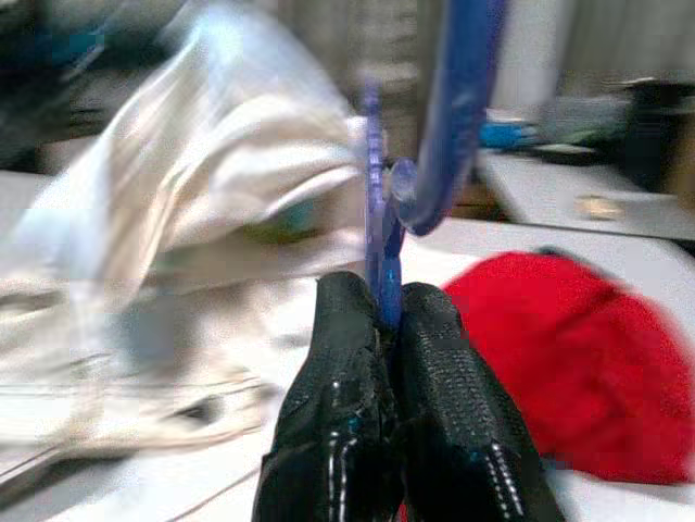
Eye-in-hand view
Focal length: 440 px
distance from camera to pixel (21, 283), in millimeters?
It's about 325 mm away.
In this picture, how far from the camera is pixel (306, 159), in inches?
Estimated at 10.4 in.
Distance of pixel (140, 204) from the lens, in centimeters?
Somewhere near 23.0 cm.
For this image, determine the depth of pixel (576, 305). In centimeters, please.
Estimated at 30.0 cm.
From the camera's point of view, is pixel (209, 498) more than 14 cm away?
yes
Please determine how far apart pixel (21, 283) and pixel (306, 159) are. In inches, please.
Straight line: 9.4 in.
